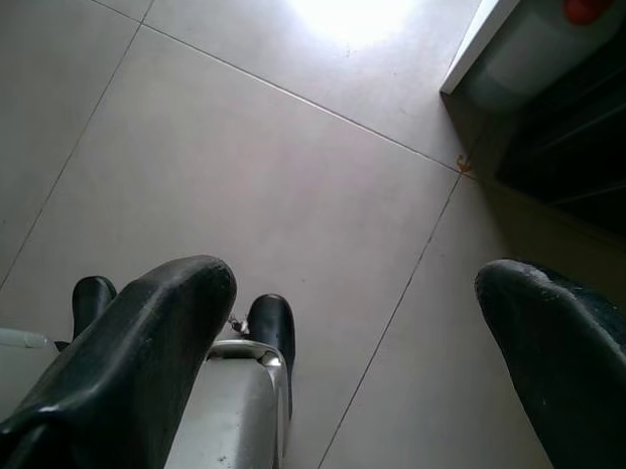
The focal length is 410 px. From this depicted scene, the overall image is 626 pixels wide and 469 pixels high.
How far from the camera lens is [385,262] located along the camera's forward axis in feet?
2.096

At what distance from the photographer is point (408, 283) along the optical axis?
0.636m

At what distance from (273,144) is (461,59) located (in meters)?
0.300

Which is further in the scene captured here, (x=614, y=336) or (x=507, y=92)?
(x=507, y=92)

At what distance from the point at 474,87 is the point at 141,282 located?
634 millimetres

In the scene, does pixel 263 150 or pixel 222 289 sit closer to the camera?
pixel 222 289

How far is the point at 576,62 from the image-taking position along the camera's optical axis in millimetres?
471

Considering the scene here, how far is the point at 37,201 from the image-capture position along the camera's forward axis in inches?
26.36

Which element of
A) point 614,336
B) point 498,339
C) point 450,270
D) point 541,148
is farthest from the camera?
point 450,270

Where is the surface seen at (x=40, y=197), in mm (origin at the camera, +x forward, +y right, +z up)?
(670, -447, 60)

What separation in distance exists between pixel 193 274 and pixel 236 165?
1.939 ft

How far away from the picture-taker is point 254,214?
65.0 cm

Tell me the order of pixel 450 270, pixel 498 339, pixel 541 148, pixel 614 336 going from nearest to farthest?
1. pixel 614 336
2. pixel 498 339
3. pixel 541 148
4. pixel 450 270

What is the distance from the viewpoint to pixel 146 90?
0.672 meters

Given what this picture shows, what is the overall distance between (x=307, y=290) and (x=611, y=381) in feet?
1.926

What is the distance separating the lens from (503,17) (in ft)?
1.464

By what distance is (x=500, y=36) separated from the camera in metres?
0.489

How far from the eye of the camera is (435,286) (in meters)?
0.634

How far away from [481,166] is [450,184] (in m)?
0.057

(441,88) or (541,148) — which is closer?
(541,148)

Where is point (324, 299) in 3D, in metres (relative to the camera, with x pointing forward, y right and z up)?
(0.639, 0.018, -0.102)

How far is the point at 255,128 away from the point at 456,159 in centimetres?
32.4

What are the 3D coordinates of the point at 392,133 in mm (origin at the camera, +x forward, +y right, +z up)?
(648, 128, 162)
